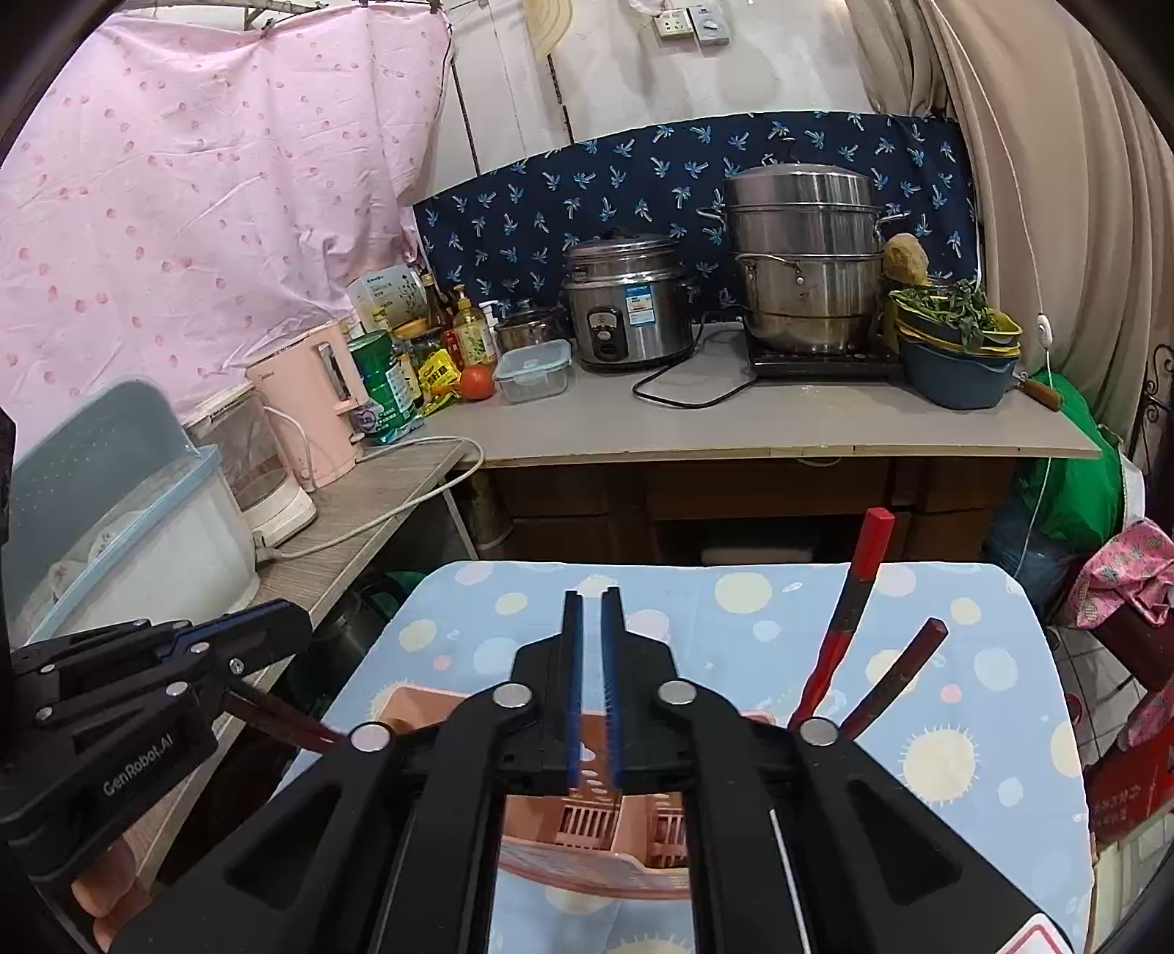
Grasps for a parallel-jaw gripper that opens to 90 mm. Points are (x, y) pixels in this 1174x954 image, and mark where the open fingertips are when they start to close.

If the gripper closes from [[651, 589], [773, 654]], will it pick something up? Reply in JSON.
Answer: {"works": false, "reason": "misses"}

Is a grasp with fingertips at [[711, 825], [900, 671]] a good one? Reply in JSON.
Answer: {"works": false, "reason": "misses"}

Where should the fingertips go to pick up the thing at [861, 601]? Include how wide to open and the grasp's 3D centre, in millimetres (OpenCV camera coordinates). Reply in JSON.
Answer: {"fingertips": [[809, 590], [890, 633]], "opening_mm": 31, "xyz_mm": [79, 36, 119]}

